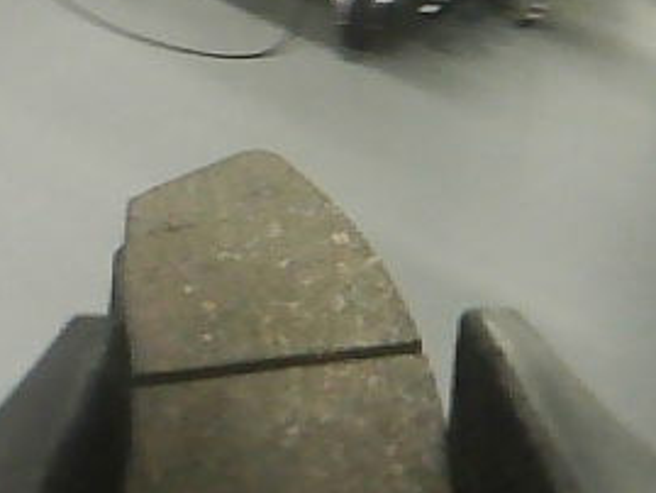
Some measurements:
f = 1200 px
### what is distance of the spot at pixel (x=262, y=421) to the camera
4 inches

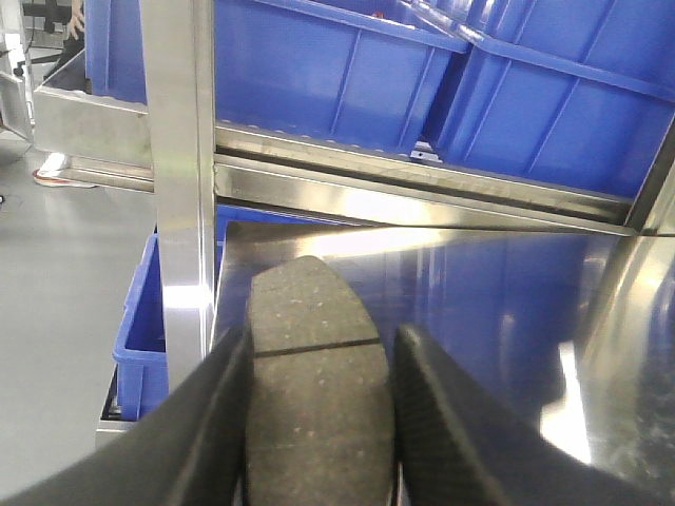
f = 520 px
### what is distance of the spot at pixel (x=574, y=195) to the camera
28 inches

